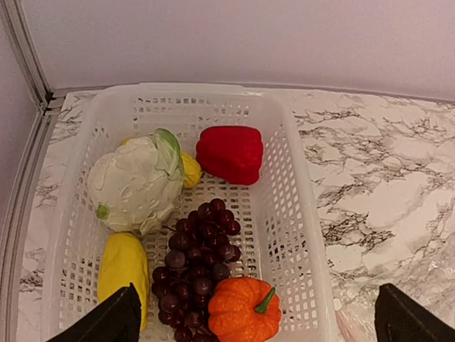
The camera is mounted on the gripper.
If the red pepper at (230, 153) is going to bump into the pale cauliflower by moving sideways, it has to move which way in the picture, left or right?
Left
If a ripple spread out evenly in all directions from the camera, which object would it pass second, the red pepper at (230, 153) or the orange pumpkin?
The red pepper
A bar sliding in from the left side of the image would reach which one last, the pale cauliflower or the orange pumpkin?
The orange pumpkin
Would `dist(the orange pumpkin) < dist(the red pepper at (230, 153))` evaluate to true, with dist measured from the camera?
Yes
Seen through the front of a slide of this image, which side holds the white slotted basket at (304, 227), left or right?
Right
